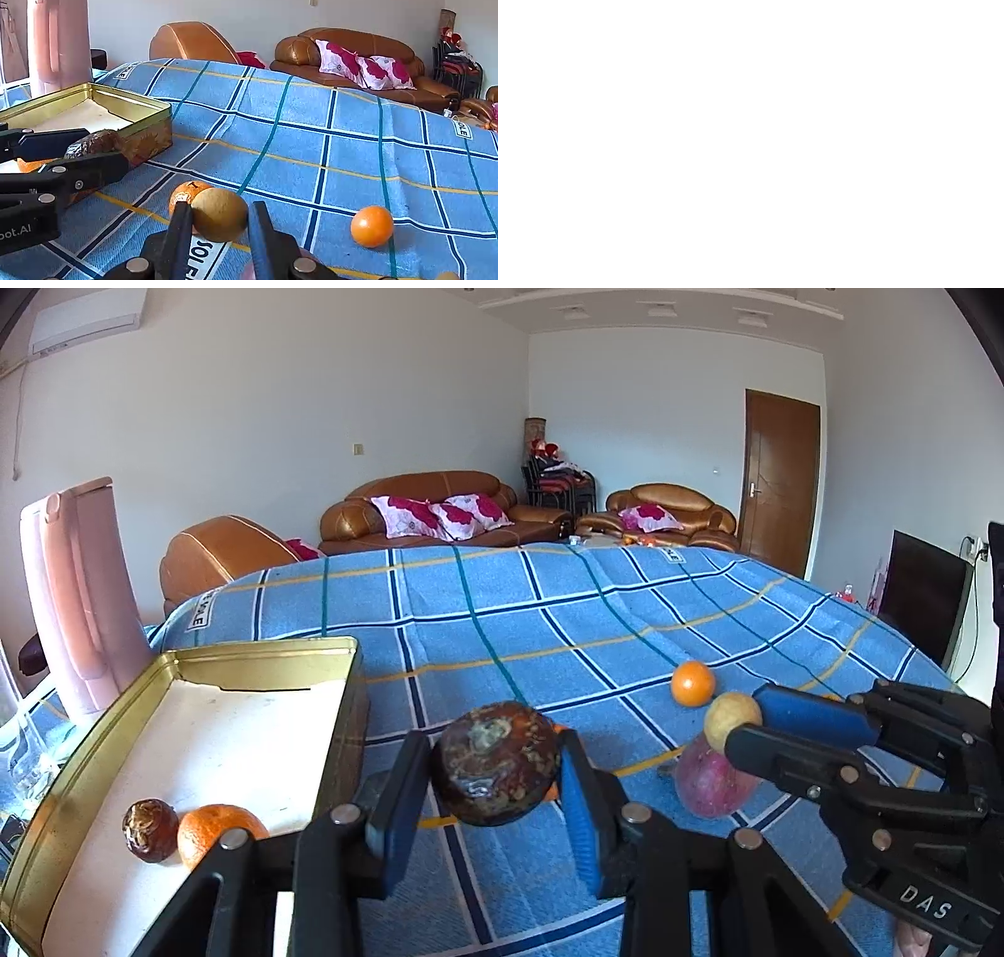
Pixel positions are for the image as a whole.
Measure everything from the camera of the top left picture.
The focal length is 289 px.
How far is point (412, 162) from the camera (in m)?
0.325
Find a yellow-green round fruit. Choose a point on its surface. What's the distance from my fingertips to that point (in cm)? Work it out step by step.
Where the fingertips would meet: at (219, 214), depth ~ 12.9 cm
Yellow-green round fruit: at (220, 214), depth ~ 12.0 cm
Ahead = object depth - fingertip depth = 12.0 - 12.9 = -0.9 cm
Right of the fingertips ~ 0.0 cm
Down from the fingertips ~ -0.3 cm
Distance = sqrt(ahead**2 + right**2 + down**2) = sqrt((-0.9)**2 + 0.0**2 + (-0.3)**2) = 0.9 cm
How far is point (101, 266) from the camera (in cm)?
18.4
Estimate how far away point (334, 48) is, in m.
2.333
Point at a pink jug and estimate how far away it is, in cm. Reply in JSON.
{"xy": [59, 38], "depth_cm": 43.6}
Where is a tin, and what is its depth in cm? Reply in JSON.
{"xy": [139, 106], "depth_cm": 39.7}
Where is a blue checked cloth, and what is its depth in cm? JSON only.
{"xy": [331, 151], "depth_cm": 35.9}
